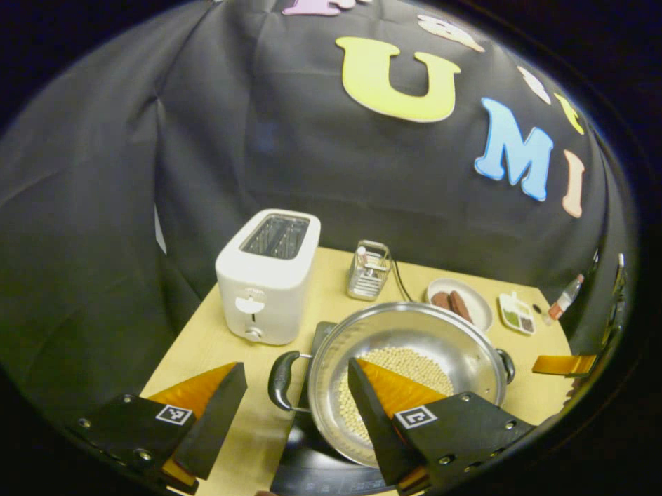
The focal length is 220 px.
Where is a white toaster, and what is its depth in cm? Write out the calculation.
Location: (267, 281)
Edges: (215, 265), (309, 283)
Apparent size = √((309 − 215)² + (283 − 265)²) = 96 px
Physical size ≈ 12.8 cm
Distance from the camera = focal length × physical size / apparent size = 220 × 12.8 / 96 = 29.3 cm
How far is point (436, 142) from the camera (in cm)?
44.3
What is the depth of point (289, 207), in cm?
63.8
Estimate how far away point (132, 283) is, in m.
0.53
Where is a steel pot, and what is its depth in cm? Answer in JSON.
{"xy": [413, 332], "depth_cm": 29.7}
